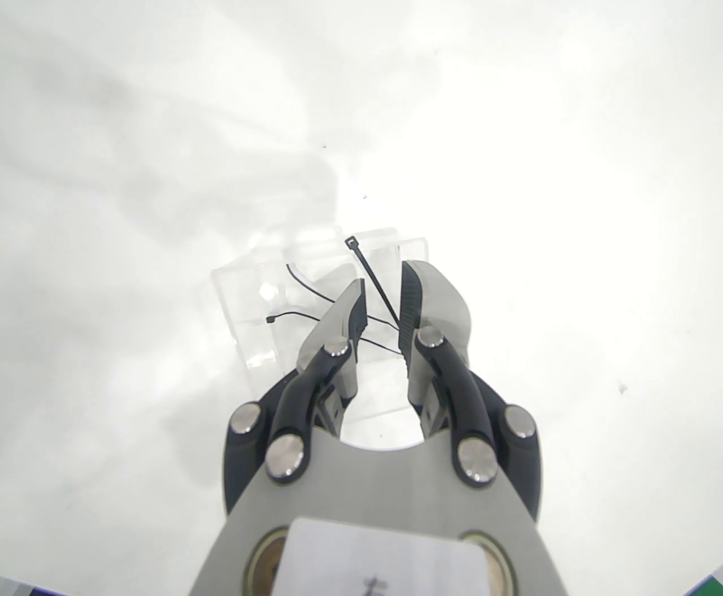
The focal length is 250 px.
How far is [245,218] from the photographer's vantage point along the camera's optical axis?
0.139 m

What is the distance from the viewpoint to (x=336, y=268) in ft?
0.511

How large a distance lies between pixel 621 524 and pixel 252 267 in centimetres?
47.6

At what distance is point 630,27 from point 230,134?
9.55 inches

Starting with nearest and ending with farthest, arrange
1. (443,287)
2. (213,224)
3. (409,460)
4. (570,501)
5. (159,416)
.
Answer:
(409,460) → (443,287) → (213,224) → (159,416) → (570,501)

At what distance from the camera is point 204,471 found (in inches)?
6.83

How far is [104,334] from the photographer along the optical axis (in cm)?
14.0

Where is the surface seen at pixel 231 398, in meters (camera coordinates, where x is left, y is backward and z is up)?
(0.099, -0.164, -0.078)

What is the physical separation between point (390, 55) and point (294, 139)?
0.067 metres

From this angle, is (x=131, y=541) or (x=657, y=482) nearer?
(x=131, y=541)

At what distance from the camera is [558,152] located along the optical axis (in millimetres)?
163

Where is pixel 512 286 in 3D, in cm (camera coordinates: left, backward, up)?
(-9.4, -18.3, -0.6)

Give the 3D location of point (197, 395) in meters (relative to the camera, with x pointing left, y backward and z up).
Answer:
(0.118, -0.159, -0.074)

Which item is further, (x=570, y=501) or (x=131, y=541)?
(x=570, y=501)

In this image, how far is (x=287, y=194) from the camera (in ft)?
0.460

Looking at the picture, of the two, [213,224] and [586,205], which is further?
[586,205]

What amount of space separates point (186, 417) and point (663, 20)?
391mm

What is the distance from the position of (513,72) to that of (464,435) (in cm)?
18.7

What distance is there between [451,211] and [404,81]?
7.6 cm

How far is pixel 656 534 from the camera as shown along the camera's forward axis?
1.020 feet

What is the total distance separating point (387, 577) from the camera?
0.042 meters

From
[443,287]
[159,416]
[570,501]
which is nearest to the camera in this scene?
[443,287]

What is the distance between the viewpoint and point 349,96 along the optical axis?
134 mm
